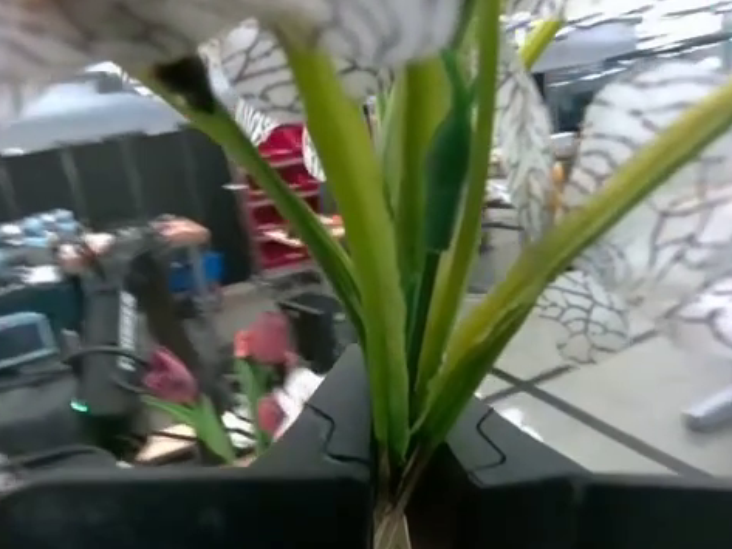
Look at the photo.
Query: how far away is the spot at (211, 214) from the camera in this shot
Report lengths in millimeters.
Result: ~4123 mm
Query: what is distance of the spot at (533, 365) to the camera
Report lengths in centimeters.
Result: ~275.7 cm
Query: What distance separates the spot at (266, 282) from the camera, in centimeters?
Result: ~450.8 cm
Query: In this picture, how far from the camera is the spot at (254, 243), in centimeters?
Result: ~438.2 cm
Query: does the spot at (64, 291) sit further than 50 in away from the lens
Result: yes
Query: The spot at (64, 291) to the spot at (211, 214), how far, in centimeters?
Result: ~184.9 cm
